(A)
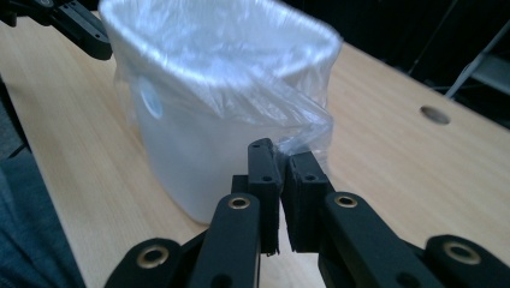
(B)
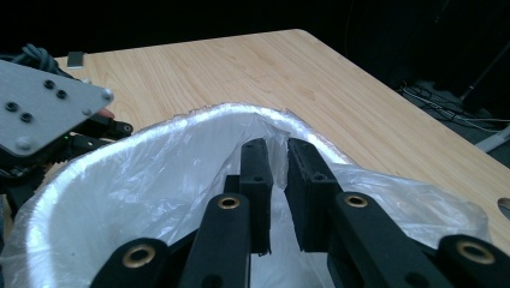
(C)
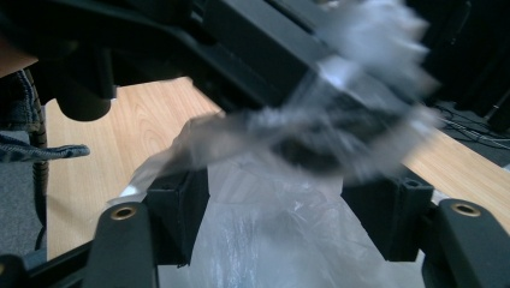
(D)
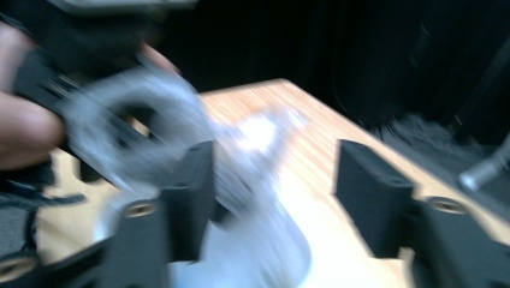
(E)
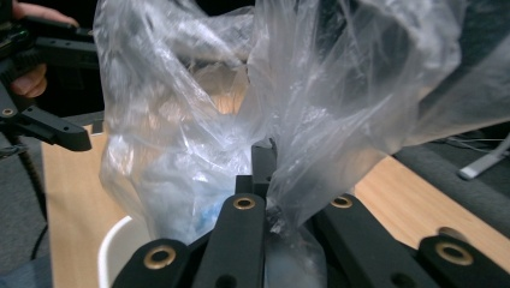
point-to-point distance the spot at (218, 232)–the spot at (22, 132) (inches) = 7.8
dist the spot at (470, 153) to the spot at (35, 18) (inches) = 86.2
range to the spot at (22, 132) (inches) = 7.2
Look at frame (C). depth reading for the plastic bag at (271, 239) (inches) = 11.2
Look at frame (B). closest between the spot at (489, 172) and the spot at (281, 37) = spot at (489, 172)
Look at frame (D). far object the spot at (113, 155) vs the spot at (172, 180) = spot at (113, 155)
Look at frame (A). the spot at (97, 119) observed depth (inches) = 12.0
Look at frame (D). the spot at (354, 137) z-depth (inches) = 22.3
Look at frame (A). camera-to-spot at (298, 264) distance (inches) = 8.8
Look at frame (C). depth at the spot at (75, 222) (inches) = 10.9
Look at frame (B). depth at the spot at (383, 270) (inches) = 1.9
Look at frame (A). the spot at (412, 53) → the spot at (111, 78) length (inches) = 89.5
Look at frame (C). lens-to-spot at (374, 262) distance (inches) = 10.9
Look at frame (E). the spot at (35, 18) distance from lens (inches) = 8.5
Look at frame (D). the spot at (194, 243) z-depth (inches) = 2.9
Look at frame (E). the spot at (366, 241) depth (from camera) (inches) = 2.3
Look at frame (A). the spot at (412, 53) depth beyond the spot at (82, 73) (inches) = 65.4
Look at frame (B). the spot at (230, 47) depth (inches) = 20.9
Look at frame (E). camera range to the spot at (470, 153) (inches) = 66.9
